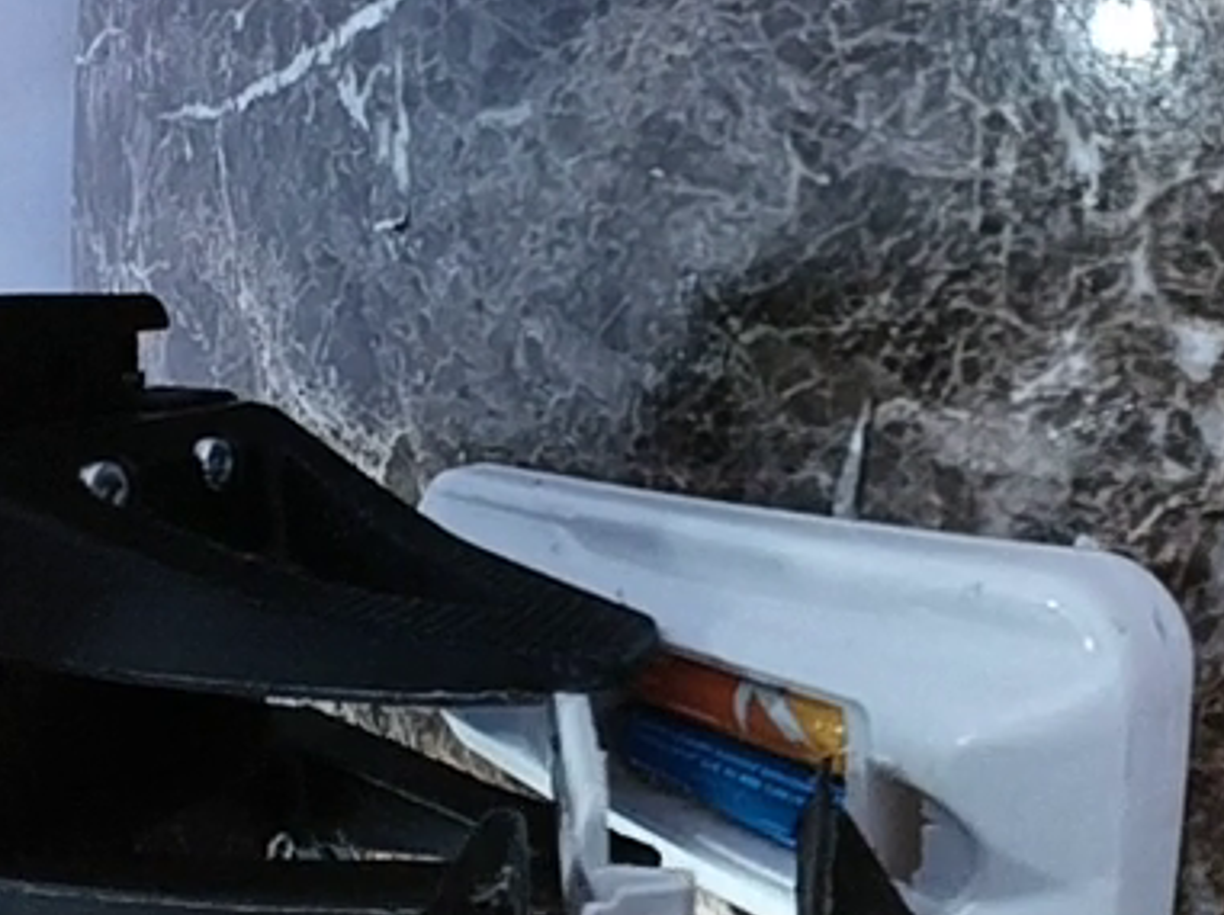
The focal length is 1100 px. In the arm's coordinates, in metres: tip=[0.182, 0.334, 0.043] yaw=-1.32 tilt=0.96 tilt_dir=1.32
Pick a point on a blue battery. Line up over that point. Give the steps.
Blue battery: at (746, 784)
Spot straight below the gripper: (784, 803)
Gap right in the image ≈ -0.005 m
Gap up in the image ≈ -0.001 m
Image right, in the arm's axes = (cos(yaw), sin(yaw)) = (cos(-1.32), sin(-1.32)) = (0.248, -0.969)
Image up, in the arm's axes = (-sin(yaw), cos(yaw)) = (0.969, 0.248)
Move = gap right × image right + gap up × image up = -0.005 × (0.248, -0.969) + (-0.001) × (0.969, 0.248) = (-0.002, 0.005) m
New position = tip + move = (0.182, 0.334) + (-0.002, 0.005) = (0.180, 0.339) m
Distance to move = √((-0.002)² + 0.005²) = 0.005 m
Lined up to begin with (within 0.02 m)? 0.005 < 0.02, so yes
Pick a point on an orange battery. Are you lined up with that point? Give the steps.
Orange battery: at (798, 727)
Spot straight below the gripper: (784, 803)
Gap right in the image ≈ 0.002 m
Gap up in the image ≈ 0.010 m
Image right, in the arm's axes = (cos(yaw), sin(yaw)) = (cos(-1.32), sin(-1.32)) = (0.248, -0.969)
Image up, in the arm's axes = (-sin(yaw), cos(yaw)) = (0.969, 0.248)
Move = gap right × image right + gap up × image up = 0.002 × (0.248, -0.969) + 0.010 × (0.969, 0.248) = (0.010, 0.001) m
New position = tip + move = (0.182, 0.334) + (0.010, 0.001) = (0.192, 0.335) m
Distance to move = √(0.010² + 0.001²) = 0.010 m
Lined up (within 0.02 m)? 0.010 < 0.02, so yes
